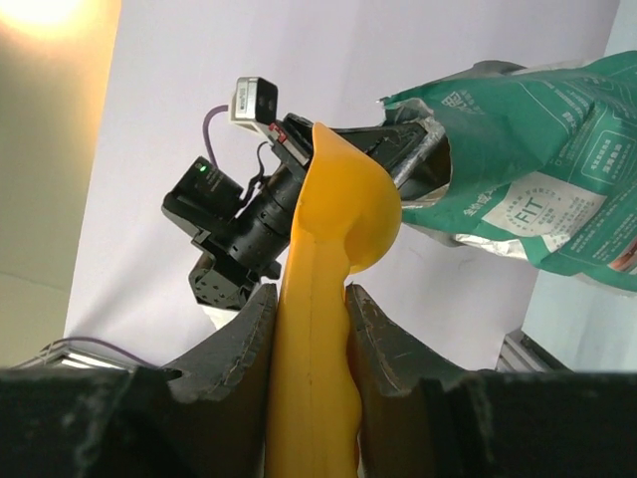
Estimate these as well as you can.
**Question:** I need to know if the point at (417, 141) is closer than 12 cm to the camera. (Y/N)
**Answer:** N.

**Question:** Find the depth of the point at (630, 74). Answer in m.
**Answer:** 0.315 m.

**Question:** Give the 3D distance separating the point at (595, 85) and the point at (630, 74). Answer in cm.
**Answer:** 5.4 cm.

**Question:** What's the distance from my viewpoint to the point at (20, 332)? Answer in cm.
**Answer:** 112.0 cm.

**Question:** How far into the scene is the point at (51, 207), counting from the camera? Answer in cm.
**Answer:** 105.7 cm.

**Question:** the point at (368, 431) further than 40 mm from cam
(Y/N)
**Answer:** Y.

